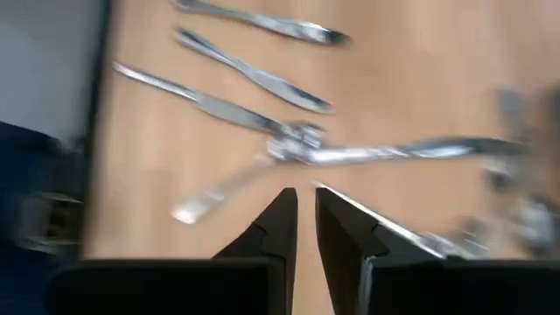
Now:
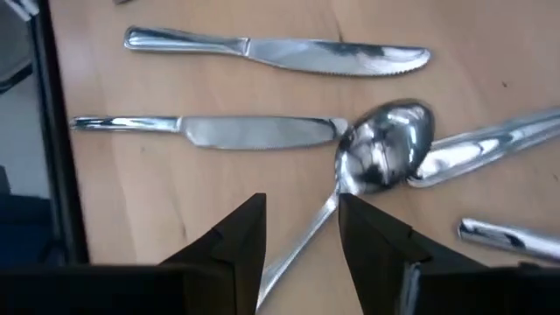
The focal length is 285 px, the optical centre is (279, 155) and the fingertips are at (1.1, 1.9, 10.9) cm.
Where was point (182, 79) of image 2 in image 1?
[203, 70]
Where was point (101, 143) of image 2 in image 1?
[132, 87]
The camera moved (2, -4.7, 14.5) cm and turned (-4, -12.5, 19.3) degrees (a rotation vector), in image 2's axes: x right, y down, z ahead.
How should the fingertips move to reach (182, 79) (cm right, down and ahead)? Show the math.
Same point in image 1: (203, 70)
Lens distortion: small
Corrected for the turn = (203, 70) rotated by (4, 12.5, -19.3) degrees = (239, 72)
Shift in x = 239 − 182 = 57 px
Pixels from centre = 239 − 279 = -40 px
Depth = (focal length × move right − pixels from centre × move ahead) ÷ shift = (285 × 2 − (-40) × 14.5) ÷ 57 = (570 − (-580)) ÷ 57 = 1150 ÷ 57 = 20.2 cm
Right of the camera = (x − centre x) × depth ÷ focal length = (182 − 279) × 20.2 ÷ 285 = -6.9 cm
Down from the camera = (y − centre y) × depth ÷ focal length = (79 − 155) × 20.2 ÷ 285 = -5.4 cm
From the fingertips = (right, down, depth) − fingertips = (-6.9, -5.4, 20.2) − (1.1, 1.9, 10.9) = (-8.0, -7.3, 9.3) cm
Would the fingertips close on that exact spot? no
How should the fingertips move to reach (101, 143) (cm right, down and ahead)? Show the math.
Same point in image 1: (132, 87)
Lens distortion: small
Corrected for the turn = (132, 87) rotated by (4, 12.5, -19.3) degrees = (186, 112)
Shift in x = 186 − 101 = 85 px
Pixels from centre = 186 − 279 = -93 px
Depth = (focal length × move right − pixels from centre × move ahead) ÷ shift = (285 × 2 − (-93) × 14.5) ÷ 85 = (570 − (-1348.5)) ÷ 85 = 1918.5 ÷ 85 = 22.6 cm
Right of the camera = (x − centre x) × depth ÷ focal length = (101 − 279) × 22.6 ÷ 285 = -14.1 cm
Down from the camera = (y − centre y) × depth ÷ focal length = (143 − 155) × 22.6 ÷ 285 = -1.0 cm
From the fingertips = (right, down, depth) − fingertips = (-14.1, -1.0, 22.6) − (1.1, 1.9, 10.9) = (-15.2, -2.9, 11.7) cm
Would the fingertips close on that exact spot? no
